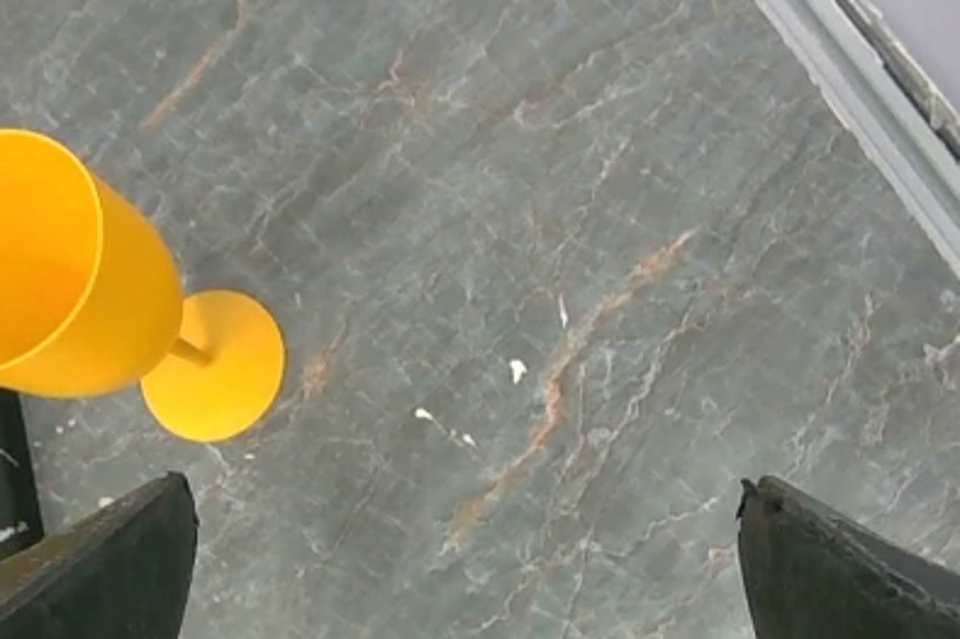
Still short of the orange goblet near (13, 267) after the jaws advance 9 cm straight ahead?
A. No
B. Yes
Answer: B
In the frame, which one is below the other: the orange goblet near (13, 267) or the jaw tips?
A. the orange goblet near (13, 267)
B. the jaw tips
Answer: B
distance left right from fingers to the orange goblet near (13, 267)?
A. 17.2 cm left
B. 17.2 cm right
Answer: A
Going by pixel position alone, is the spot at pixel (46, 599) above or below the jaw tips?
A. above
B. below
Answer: B
